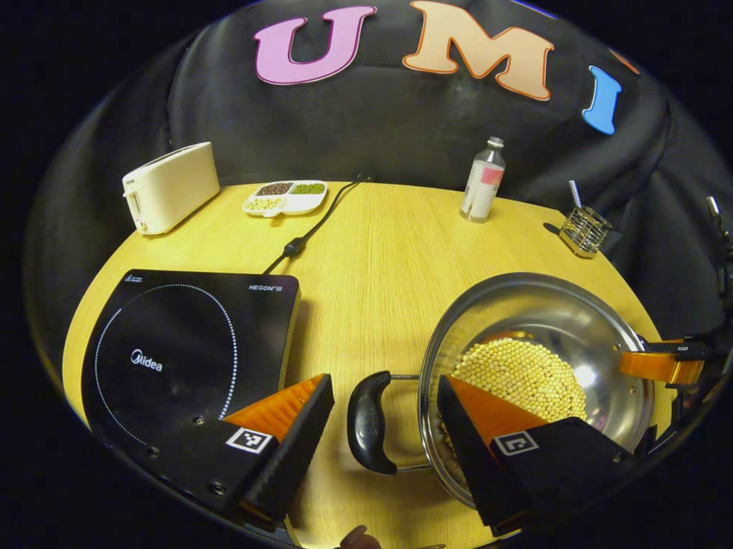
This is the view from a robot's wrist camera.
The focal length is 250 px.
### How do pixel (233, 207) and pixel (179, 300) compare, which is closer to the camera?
Pixel (179, 300) is closer to the camera.

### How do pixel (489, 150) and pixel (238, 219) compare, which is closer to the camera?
Pixel (489, 150) is closer to the camera.

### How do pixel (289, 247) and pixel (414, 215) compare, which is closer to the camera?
Pixel (289, 247) is closer to the camera.

